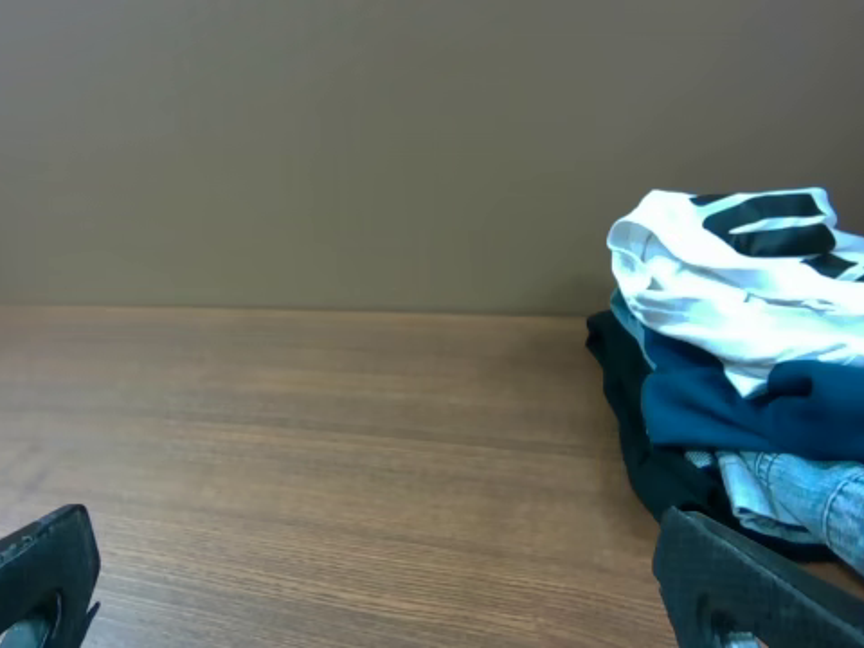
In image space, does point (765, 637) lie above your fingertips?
no

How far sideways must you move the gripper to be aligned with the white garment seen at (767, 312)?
8.4 inches to the right

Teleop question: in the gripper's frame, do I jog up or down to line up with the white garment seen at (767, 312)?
down

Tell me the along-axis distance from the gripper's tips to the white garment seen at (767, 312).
9.1 inches

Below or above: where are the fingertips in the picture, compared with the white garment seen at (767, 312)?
below

